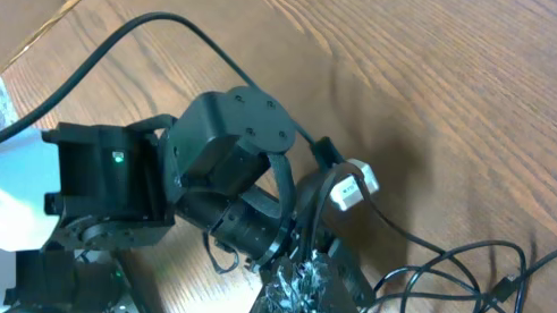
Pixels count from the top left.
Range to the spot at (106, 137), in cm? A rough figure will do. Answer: 25 centimetres
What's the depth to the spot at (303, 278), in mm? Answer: 82 millimetres
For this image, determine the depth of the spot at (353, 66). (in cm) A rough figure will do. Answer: 48 centimetres
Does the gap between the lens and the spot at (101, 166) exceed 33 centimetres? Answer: no
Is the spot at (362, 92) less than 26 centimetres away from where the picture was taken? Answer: no
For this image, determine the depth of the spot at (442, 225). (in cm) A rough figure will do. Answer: 37 centimetres
